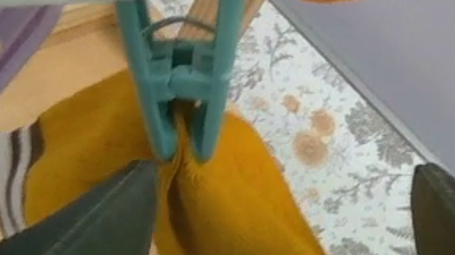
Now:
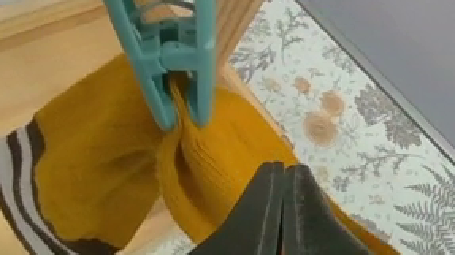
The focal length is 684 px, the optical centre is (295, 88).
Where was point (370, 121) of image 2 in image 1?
[361, 140]
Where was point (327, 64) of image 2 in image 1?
[317, 81]
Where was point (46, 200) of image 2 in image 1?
moved
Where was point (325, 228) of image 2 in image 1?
on the gripper
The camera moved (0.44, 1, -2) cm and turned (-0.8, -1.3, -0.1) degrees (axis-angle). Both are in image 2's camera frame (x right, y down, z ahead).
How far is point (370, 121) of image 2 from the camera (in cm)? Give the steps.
Same point in image 1: (361, 140)
Lens distortion: small
Without the rotation = (361, 140) rotated by (0.8, 1.3, 0.1) degrees = (377, 131)
Shift in y = 131 − 121 = 10 px
Pixels from centre = 131 − 88 = 43 px
Depth = (focal length × move down − pixels from centre × move ahead) / shift = (684 × 1 − 43 × (-2)) / 10 = (684 − (-86)) / 10 = 770 / 10 = 77.0 cm
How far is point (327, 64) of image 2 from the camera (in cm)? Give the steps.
Same point in image 1: (317, 81)
Lens distortion: small
Without the rotation = (317, 81) rotated by (0.8, 1.3, 0.1) degrees = (333, 71)
Shift in y = 71 − 64 = 7 px, too small to triangulate
Depth ≈ 77.9 cm
